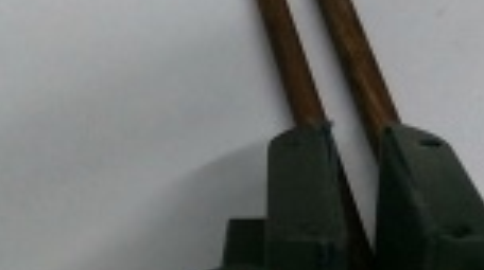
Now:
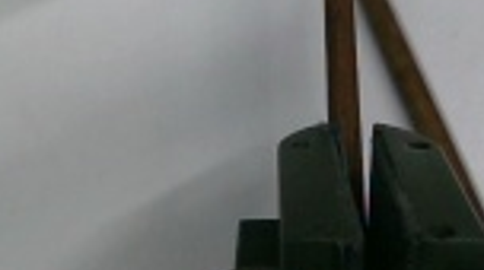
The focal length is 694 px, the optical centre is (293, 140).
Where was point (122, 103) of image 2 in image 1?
[42, 73]
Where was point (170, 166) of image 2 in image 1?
[92, 150]
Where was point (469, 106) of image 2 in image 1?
[452, 96]
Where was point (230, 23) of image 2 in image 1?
out of view
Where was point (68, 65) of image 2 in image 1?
out of view
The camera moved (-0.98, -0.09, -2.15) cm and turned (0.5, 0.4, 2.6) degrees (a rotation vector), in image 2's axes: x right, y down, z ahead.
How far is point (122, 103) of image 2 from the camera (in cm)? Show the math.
Match in image 1: (42, 73)
Lens distortion: small
Without the rotation = (42, 73) rotated by (-0.5, -0.4, -2.6) degrees = (34, 91)
Parallax in x = 34 − 122 = -88 px
Pixels from centre = 34 − 293 = -259 px
Depth = (focal length × move right − pixels from centre × move ahead) / parallax = (694 × (-0.98) − (-259) × (-2.15)) / (-88) = (-680.12 − 556.85) / (-88) = -1236.97 / (-88) = 14.1 cm
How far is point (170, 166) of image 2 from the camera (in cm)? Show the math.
Match in image 1: (92, 150)
Lens distortion: small
Without the rotation = (92, 150) rotated by (-0.5, -0.4, -2.6) degrees = (87, 165)
Parallax in x = 87 − 170 = -83 px
Pixels from centre = 87 − 293 = -206 px
Depth = (focal length × move right − pixels from centre × move ahead) / parallax = (694 × (-0.98) − (-206) × (-2.15)) / (-83) = (-680.12 − 442.9) / (-83) = -1123.02 / (-83) = 13.5 cm
